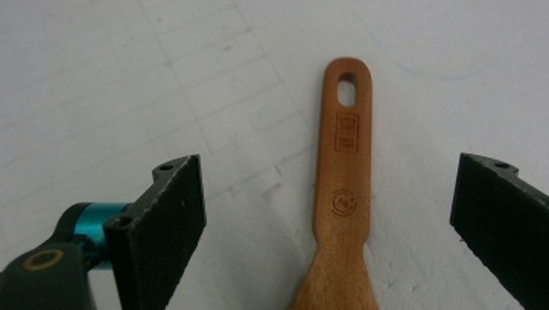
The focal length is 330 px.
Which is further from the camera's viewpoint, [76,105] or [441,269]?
[76,105]

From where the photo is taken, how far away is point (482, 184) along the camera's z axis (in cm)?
8.4

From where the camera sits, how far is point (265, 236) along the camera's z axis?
14.5 cm

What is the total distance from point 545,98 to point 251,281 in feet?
0.579

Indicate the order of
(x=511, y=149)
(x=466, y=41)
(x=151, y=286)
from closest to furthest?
(x=151, y=286), (x=511, y=149), (x=466, y=41)

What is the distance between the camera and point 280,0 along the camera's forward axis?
193 mm

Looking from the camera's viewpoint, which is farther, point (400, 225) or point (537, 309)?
point (400, 225)

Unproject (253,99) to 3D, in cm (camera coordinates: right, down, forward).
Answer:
(-1.1, -2.8, 16.9)

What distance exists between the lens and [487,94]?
0.550ft

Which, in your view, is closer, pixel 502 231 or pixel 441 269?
pixel 502 231

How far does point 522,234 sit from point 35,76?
8.49 inches

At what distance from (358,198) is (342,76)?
0.065 metres

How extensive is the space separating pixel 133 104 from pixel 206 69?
0.041 meters

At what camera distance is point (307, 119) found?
16.5cm

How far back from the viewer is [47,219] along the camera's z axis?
15.0 centimetres

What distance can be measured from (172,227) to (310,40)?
13.9 centimetres

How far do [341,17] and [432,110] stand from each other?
74mm

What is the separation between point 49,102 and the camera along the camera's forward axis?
171 millimetres

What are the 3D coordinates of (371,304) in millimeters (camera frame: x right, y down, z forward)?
(39, 60, 128)

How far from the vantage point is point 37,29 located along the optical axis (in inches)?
7.40

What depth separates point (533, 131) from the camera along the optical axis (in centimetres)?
16.0

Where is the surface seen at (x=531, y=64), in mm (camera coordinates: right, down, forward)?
(142, -50, 174)

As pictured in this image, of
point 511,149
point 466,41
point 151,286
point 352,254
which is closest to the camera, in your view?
point 151,286
